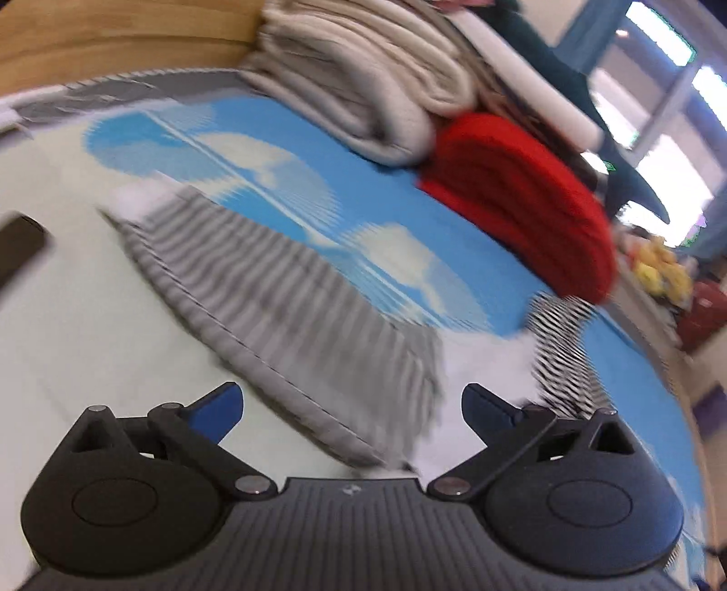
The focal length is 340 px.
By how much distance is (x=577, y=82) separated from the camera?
63.4cm

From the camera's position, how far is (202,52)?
2.065 ft

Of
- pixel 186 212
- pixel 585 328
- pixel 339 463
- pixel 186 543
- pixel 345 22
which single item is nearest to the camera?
pixel 186 543

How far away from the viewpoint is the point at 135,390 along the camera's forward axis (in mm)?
202

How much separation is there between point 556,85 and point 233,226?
0.90 metres

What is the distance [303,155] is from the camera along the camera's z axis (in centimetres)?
58.0

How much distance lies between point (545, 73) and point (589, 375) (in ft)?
2.51

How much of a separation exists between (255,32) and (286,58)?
0.19 m

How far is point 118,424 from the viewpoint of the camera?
0.07 meters

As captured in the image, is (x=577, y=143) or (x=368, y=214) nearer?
(x=368, y=214)

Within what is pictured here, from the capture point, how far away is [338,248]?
0.43 metres

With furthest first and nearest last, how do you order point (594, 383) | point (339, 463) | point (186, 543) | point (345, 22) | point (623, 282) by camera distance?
point (623, 282), point (345, 22), point (594, 383), point (339, 463), point (186, 543)

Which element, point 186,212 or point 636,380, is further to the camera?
point 636,380

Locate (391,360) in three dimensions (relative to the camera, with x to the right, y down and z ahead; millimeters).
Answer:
(34, 53, 312)

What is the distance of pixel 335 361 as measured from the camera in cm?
28.5

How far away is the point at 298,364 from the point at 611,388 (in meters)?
0.73

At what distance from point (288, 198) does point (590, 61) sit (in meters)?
1.85

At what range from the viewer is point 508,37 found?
0.63 meters

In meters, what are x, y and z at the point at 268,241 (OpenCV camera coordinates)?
(-0.088, -0.064, 0.338)

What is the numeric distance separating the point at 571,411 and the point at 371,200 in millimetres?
488

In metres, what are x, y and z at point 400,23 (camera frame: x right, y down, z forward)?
(0.108, -0.664, 0.595)

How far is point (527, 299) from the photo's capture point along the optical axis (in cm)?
64.1

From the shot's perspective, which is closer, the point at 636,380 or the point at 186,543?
the point at 186,543
